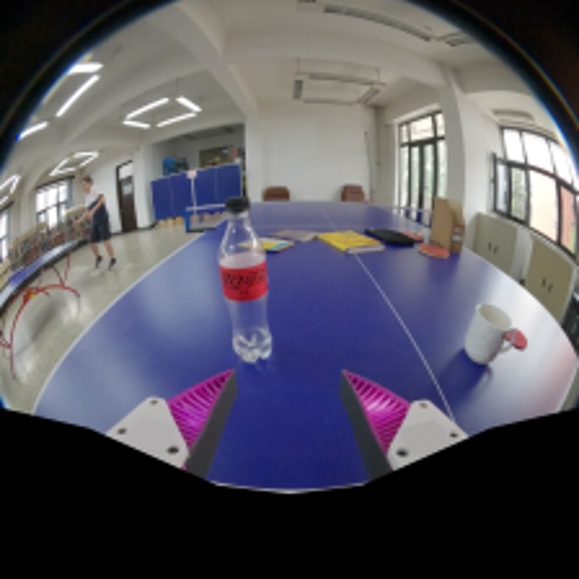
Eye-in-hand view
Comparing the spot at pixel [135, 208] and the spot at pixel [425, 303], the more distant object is the spot at pixel [135, 208].
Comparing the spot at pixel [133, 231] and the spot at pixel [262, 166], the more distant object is the spot at pixel [133, 231].
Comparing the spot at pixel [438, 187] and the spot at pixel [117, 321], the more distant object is the spot at pixel [438, 187].
